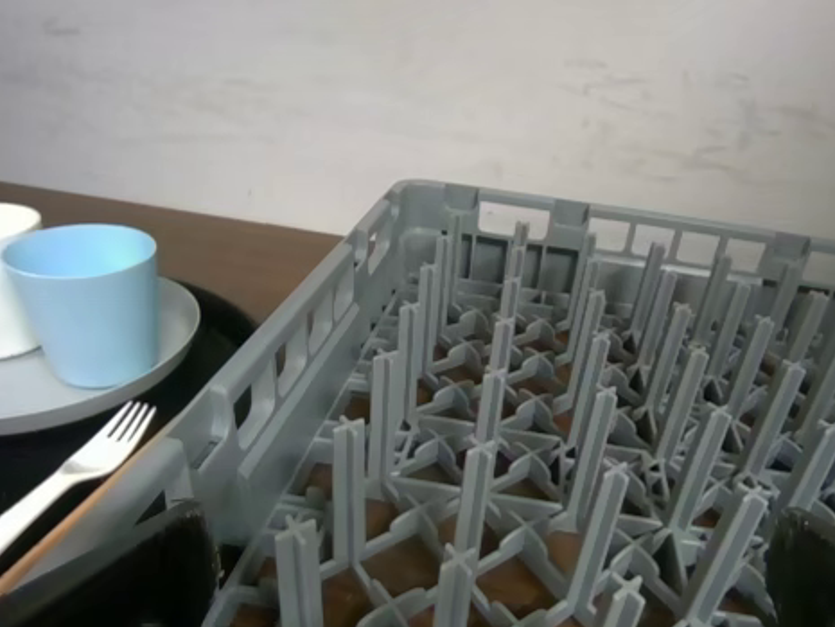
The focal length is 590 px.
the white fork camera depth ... 31.9cm
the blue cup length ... 10.2cm
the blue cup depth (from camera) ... 32.8cm
